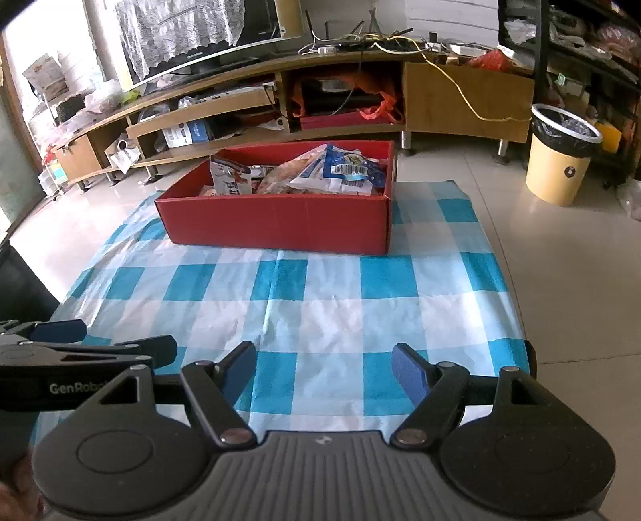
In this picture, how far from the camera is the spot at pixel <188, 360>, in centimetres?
25.1 centimetres
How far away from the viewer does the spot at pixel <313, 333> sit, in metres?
0.259 metres
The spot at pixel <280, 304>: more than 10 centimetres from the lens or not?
Yes
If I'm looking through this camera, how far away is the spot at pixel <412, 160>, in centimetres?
96.5 centimetres
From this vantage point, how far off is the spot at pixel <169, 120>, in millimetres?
913 millimetres
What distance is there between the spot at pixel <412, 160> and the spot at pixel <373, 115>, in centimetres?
22.4 centimetres
